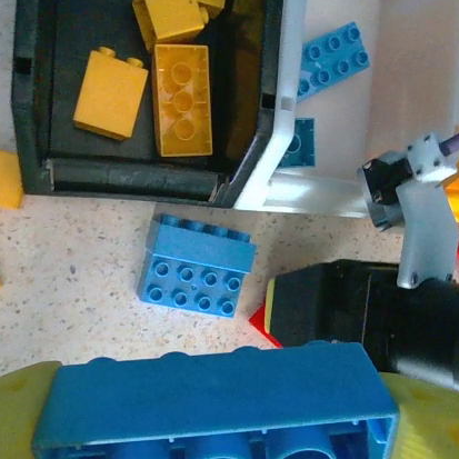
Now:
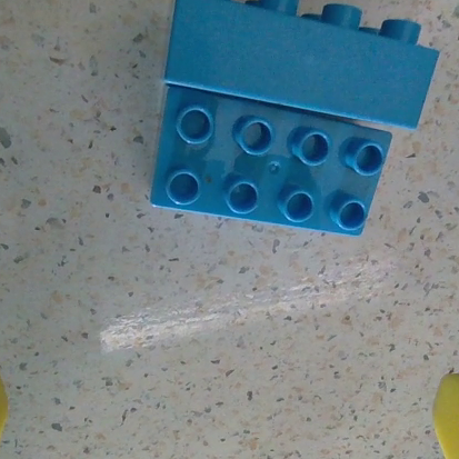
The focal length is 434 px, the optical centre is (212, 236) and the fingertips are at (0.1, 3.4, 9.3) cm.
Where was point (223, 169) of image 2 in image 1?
[172, 287]
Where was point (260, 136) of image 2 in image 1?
[188, 274]
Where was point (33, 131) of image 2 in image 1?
[86, 267]
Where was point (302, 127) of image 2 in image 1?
[205, 271]
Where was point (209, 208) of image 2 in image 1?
[165, 303]
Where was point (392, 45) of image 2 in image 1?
[238, 243]
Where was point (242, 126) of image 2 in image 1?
[181, 270]
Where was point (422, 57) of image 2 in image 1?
[251, 247]
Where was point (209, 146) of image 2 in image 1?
[167, 277]
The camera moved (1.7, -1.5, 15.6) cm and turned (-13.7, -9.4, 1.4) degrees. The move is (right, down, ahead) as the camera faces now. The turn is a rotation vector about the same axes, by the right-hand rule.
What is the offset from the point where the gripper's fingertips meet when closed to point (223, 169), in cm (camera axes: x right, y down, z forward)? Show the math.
Same point in image 1: (172, 287)
Lens distortion: small
Without the rotation = (172, 287) rotated by (13.7, 9.4, -1.4) degrees = (244, 183)
Parallax in x = 244 - 223 = 21 px
Pixels from centre = 244 - 212 = 32 px
Depth = (focal length × move right - pixels from centre × move ahead) / parallax = (434 × 1.7 - 32 × 15.6) / 21 = (737.8 - 499.2) / 21 = 238.6 / 21 = 11.4 cm
Right of the camera = (x - centre x) × depth / focal length = (223 - 212) × 11.4 / 434 = 0.3 cm
Down from the camera = (y - centre y) × depth / focal length = (169 - 236) × 11.4 / 434 = -1.8 cm
Offset = (right, down, depth) - fingertips = (0.3, -1.8, 11.4) - (0.1, 3.4, 9.3) = (0.2, -5.2, 2.1) cm
If I closed now, would that point be between the fingertips? no
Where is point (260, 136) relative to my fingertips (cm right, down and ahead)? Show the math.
Same point in image 1: (188, 274)
Lens distortion: small
Without the rotation = (188, 274) rotated by (13.7, 9.4, -1.4) degrees = (260, 169)
Parallax in y = 169 - 136 = 33 px
Pixels from centre = 169 - 236 = -67 px
Depth = (focal length × move down - pixels from centre × move ahead) / parallax = (434 × (-1.5) - (-67) × 15.6) / 33 = (-651 - (-1045.2)) / 33 = 394.2 / 33 = 11.9 cm
Right of the camera = (x - centre x) × depth / focal length = (260 - 212) × 11.9 / 434 = 1.3 cm
Down from the camera = (y - centre y) × depth / focal length = (136 - 236) × 11.9 / 434 = -2.7 cm
Offset = (right, down, depth) - fingertips = (1.3, -2.7, 11.9) - (0.1, 3.4, 9.3) = (1.2, -6.1, 2.6) cm
If I closed now, would that point be between the fingertips? no
